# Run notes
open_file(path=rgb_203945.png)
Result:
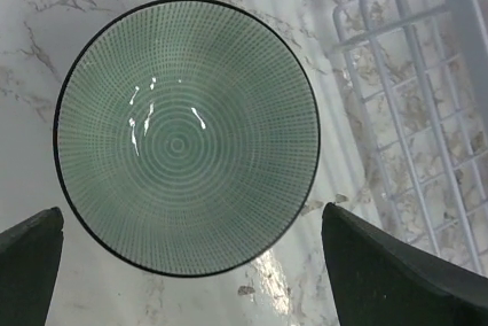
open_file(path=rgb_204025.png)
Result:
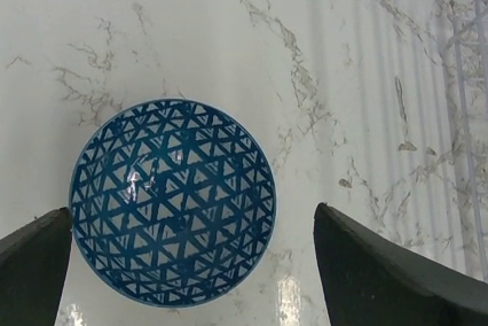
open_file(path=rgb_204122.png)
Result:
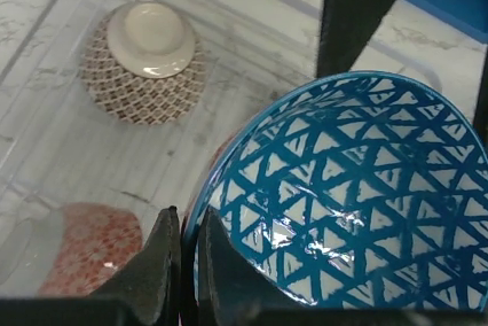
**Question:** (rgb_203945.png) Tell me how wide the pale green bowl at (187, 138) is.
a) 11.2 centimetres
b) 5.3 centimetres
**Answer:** a

